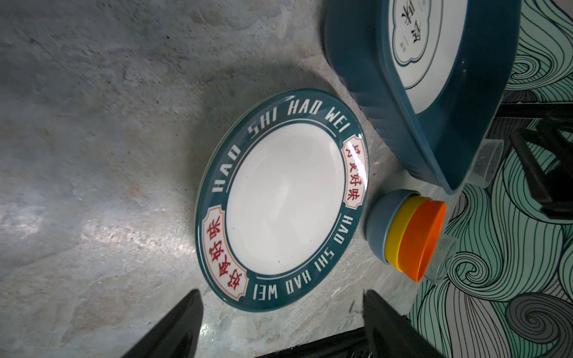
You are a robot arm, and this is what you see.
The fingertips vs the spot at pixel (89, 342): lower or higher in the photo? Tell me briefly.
The fingertips are higher in the photo.

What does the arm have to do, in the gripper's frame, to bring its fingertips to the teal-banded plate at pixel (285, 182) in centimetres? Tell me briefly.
Shift 0.5 centimetres to the right, 0.2 centimetres up and 11.2 centimetres forward.

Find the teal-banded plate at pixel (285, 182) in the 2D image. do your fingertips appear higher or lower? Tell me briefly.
In the 2D image, the fingertips appear lower than the teal-banded plate at pixel (285, 182).

